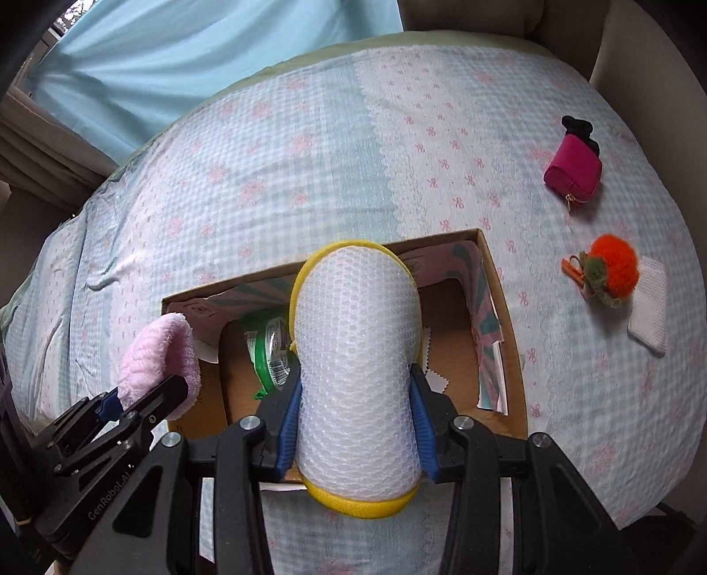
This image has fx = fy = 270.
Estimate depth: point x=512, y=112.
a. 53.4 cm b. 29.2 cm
b.

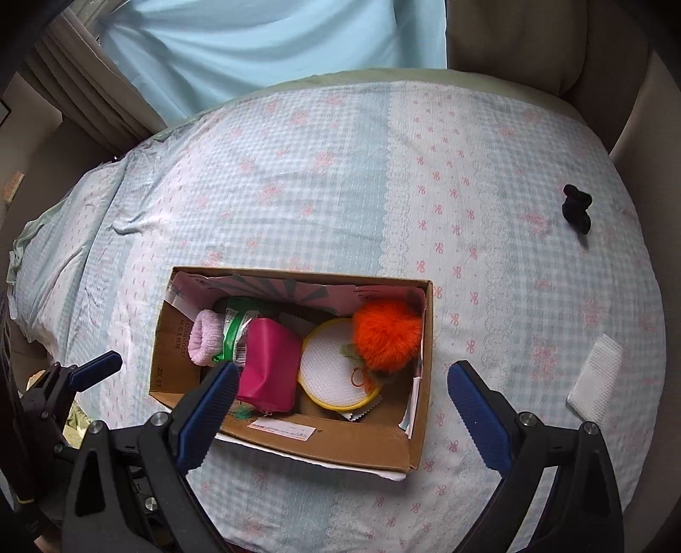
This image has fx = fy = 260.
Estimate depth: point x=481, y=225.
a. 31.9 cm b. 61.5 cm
a.

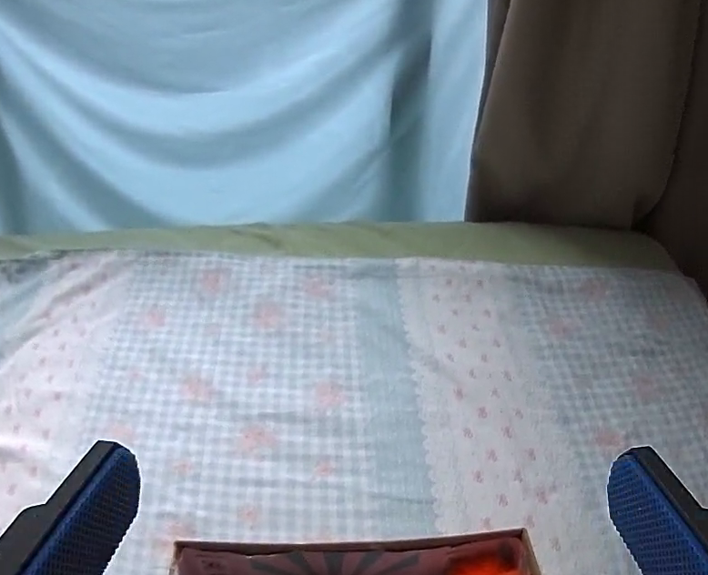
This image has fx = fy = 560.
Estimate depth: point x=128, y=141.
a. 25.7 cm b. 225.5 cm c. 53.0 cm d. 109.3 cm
d.

